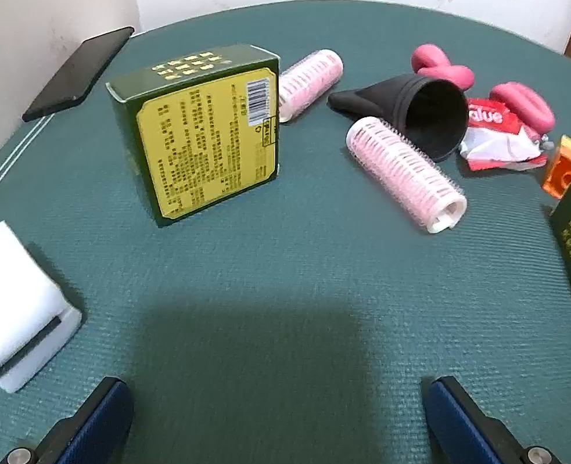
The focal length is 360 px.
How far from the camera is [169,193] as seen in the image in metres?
0.146

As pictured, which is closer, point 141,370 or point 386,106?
point 141,370

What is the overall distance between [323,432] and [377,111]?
17.3cm

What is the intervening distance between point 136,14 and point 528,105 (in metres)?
0.596

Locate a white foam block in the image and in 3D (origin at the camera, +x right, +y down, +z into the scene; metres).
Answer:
[3, 301], at (-0.098, 0.021, 0.094)

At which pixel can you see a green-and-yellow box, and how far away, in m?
(200, 133), 0.137 m

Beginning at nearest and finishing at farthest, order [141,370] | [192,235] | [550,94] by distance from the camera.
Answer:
[141,370] < [192,235] < [550,94]

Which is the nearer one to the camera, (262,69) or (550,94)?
(262,69)

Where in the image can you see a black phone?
(78, 72)

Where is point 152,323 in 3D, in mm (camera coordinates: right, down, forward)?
(-52, 34, 129)

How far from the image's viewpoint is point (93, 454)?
0.073 m

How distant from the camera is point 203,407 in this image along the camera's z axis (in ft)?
0.354

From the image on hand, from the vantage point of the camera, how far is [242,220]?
6.47 inches

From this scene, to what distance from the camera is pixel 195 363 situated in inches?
4.67

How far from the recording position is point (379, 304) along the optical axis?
13.6 centimetres

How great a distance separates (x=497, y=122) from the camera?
0.199 m

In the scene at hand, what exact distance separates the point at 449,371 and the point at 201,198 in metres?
0.127

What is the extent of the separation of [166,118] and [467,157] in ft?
0.528

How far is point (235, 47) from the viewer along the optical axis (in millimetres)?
144

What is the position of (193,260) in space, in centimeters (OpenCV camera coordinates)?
(-3.9, 1.2, 14.9)

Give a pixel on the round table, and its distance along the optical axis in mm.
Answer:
(279, 310), 134 mm
